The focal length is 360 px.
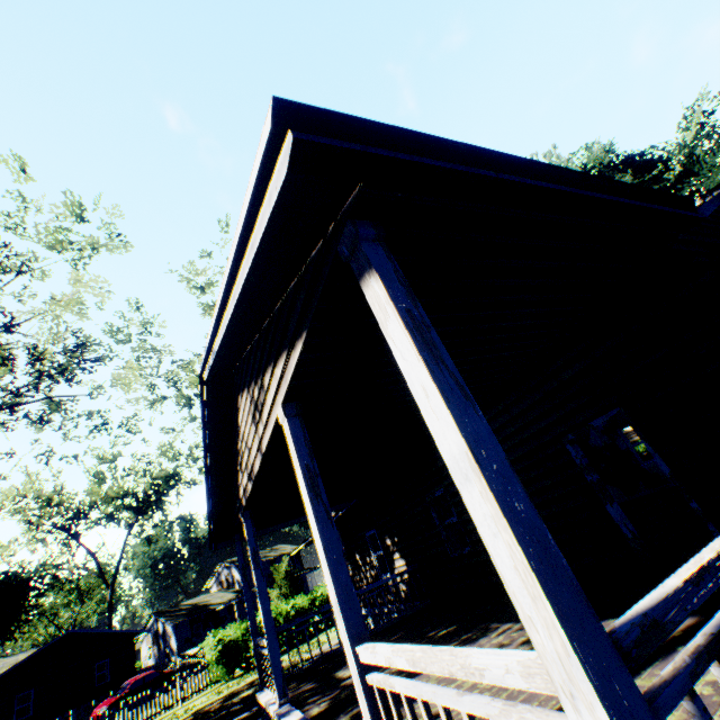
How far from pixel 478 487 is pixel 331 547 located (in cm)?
245

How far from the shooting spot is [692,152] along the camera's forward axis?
2900 centimetres

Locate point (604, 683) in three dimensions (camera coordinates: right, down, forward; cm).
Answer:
(84, 111, 123)

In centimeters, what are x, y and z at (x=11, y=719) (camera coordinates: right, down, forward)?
(-2555, 2638, 2642)

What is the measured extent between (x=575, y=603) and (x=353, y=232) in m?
2.13

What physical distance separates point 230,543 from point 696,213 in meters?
11.7

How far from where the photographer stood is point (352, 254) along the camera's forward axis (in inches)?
92.7

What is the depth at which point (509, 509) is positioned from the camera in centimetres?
151

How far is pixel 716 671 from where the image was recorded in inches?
59.6

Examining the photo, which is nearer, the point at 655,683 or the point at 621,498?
the point at 655,683

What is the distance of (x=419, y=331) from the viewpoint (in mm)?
1961

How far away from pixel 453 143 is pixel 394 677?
3.70 meters

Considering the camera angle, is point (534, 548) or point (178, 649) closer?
point (534, 548)

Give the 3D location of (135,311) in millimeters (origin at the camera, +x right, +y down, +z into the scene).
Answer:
(-12274, -2676, 19688)

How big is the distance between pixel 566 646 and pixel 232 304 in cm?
333

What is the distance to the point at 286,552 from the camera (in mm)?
55781

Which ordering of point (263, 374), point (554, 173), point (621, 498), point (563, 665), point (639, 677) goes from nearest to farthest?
point (563, 665) → point (554, 173) → point (639, 677) → point (263, 374) → point (621, 498)

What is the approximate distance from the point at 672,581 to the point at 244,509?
7.58m

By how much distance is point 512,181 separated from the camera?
238 centimetres

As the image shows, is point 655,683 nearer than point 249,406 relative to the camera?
Yes

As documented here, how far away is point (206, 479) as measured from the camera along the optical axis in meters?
8.48

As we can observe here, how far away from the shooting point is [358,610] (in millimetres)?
3291

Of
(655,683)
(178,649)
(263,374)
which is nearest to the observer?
(655,683)
